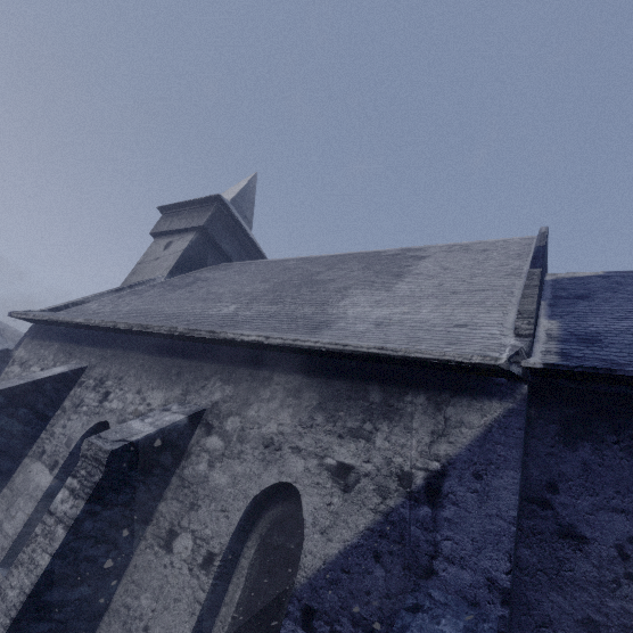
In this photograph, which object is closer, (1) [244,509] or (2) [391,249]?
(1) [244,509]

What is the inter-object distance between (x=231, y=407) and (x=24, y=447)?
5.15 meters

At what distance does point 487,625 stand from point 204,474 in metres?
3.66

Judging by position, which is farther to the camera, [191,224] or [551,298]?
[191,224]

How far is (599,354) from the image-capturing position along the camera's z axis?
4.22m

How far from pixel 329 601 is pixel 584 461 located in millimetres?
2844

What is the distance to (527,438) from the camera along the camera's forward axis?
155 inches

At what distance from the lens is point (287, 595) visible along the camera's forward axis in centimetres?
403

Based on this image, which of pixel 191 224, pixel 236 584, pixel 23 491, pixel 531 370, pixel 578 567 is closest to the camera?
pixel 578 567

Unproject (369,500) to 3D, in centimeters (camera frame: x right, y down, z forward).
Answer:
(56, 199, 392)

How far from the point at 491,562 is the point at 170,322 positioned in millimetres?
6710

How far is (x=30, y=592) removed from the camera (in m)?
3.81

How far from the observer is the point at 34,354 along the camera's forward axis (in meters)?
9.90

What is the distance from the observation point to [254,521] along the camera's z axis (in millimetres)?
4667

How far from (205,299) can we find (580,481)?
327 inches

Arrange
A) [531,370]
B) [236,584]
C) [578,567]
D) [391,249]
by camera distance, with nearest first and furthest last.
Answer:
[578,567]
[531,370]
[236,584]
[391,249]

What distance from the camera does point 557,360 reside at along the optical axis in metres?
4.04

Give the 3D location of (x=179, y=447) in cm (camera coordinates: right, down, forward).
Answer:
(-207, 198, 537)

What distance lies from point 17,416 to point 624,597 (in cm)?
950

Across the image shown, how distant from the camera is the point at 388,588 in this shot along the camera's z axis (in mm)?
3401

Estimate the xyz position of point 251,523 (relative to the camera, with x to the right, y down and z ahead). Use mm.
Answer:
(-851, 2662, 4619)

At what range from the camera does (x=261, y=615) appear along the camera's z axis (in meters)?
4.04
